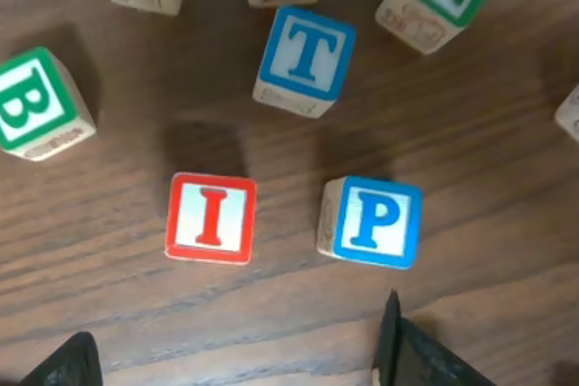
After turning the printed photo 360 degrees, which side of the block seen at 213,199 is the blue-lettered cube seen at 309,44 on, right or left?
right

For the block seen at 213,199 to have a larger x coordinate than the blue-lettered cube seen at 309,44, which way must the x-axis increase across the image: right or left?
left

